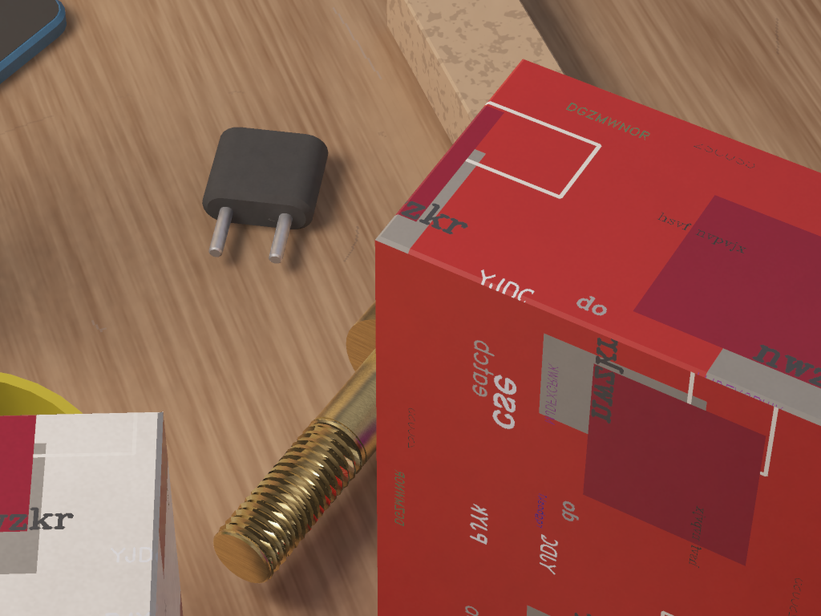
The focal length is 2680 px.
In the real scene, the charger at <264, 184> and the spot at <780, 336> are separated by 340 millimeters, point to point.
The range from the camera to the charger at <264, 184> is 846 millimeters.
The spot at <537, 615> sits 610 millimeters from the camera.
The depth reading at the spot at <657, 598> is 581 millimeters.
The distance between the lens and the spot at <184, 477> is 784 millimeters.
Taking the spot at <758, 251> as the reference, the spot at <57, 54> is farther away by 362 millimeters.
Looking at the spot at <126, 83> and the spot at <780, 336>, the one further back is the spot at <126, 83>.
